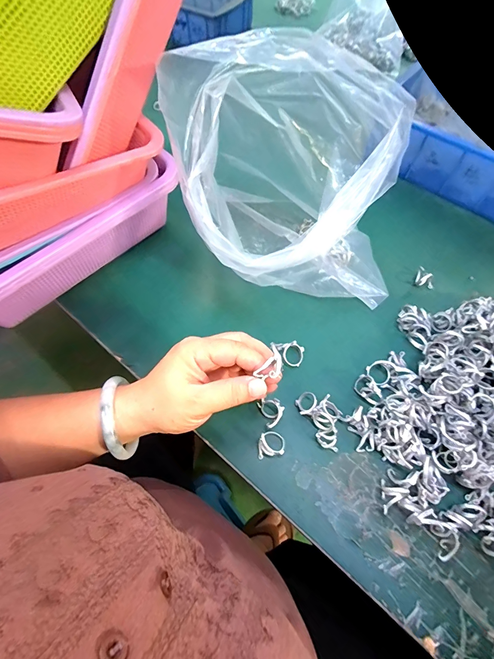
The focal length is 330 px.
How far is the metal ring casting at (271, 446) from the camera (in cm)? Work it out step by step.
Opposite edges: (271, 430), (271, 457)
Real size ~ 2.6 cm
Size in the image = 457 - 430 = 27 px
Depth = focal length * real size / size in the image = 330 * 2.6 / 27 = 31.8 cm
